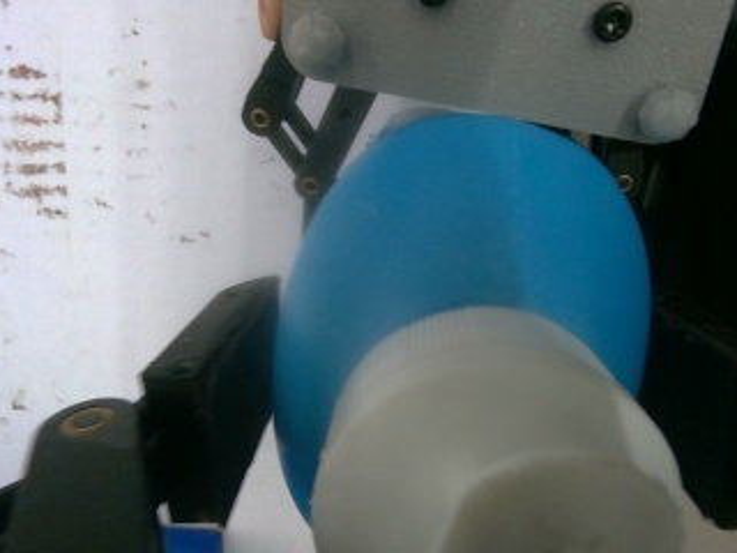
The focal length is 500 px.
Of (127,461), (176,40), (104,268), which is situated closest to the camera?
(127,461)

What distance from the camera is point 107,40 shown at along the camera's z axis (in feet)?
0.804

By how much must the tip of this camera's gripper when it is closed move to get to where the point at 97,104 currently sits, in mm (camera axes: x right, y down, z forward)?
(-149, -92, 141)

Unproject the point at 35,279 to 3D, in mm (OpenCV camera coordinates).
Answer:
(-180, 2, 280)

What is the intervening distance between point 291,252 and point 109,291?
4.06 inches

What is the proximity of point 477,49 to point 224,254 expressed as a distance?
19.8cm

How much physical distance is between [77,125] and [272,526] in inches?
10.17

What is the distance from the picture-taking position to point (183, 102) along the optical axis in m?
0.252

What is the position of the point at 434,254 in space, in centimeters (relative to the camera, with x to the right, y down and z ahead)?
(1.0, -0.3, 7.6)

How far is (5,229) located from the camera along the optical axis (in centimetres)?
27.2

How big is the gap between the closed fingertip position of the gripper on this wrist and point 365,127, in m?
0.159

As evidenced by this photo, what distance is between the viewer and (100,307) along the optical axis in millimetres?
283

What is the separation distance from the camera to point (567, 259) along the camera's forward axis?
0.079m

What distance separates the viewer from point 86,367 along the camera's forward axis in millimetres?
293

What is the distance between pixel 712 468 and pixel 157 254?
262 mm

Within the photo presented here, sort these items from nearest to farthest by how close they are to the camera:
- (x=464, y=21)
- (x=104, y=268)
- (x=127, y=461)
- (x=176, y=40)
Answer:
(x=127, y=461) → (x=464, y=21) → (x=176, y=40) → (x=104, y=268)

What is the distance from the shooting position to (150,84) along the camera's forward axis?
0.250 metres

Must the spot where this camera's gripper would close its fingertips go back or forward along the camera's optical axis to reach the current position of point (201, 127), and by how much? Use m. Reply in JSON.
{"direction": "forward", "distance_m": 0.142}

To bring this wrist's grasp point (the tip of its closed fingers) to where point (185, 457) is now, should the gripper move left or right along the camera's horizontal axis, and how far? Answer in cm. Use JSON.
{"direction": "left", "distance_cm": 4.4}

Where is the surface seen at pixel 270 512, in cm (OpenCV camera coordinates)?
(-6.2, 15.0, 31.9)

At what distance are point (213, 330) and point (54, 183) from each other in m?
0.228

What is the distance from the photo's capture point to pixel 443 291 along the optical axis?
7.5 centimetres

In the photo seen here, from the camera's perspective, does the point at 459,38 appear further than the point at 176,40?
No

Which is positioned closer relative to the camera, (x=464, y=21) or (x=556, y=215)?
(x=556, y=215)

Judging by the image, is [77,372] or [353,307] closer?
[353,307]

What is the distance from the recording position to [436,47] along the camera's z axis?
10.5 centimetres

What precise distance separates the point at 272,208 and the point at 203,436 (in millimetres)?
199
